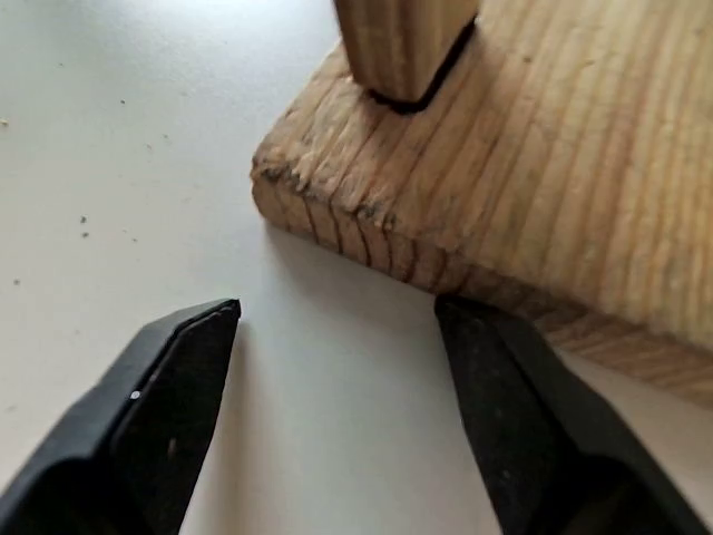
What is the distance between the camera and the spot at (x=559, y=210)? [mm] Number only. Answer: 80
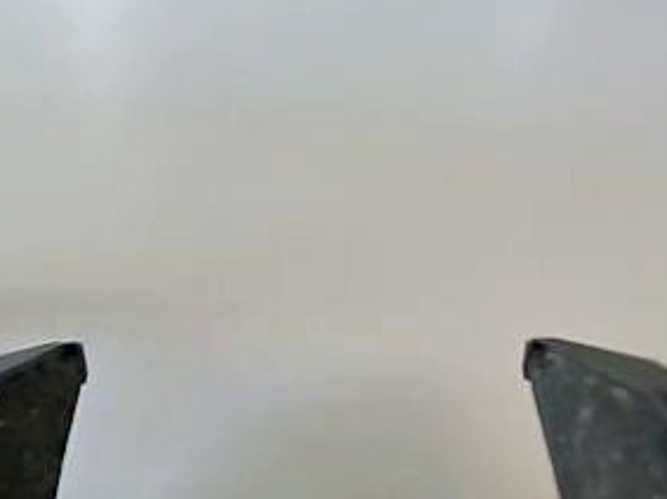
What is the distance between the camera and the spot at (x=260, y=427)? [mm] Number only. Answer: 126
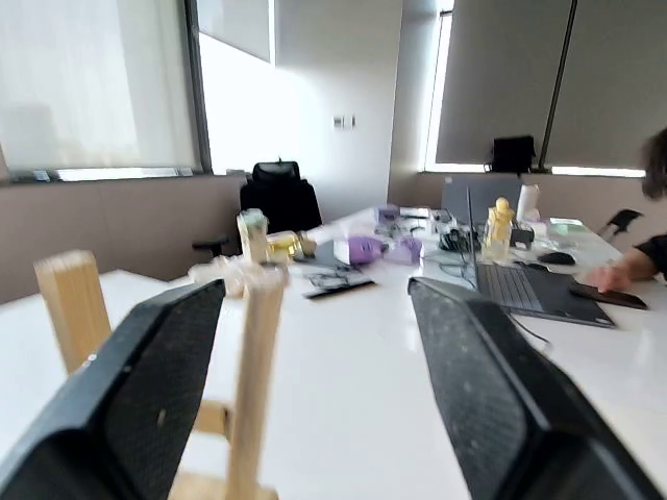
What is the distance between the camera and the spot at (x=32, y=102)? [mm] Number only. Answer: 1079
